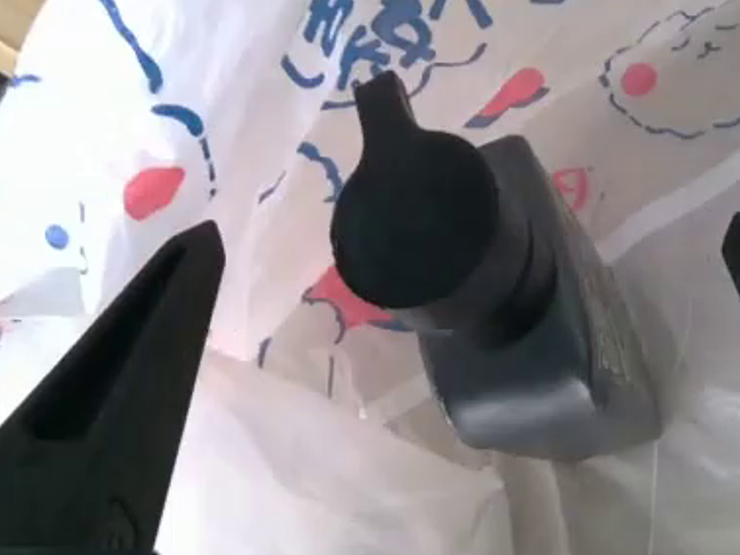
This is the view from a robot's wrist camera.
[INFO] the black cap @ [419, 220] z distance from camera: 4.1 in
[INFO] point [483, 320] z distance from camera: 4.4 in
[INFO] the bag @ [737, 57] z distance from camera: 8.1 in
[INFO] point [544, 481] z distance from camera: 8.0 in
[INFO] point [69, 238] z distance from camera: 4.5 in
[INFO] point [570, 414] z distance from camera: 4.8 in
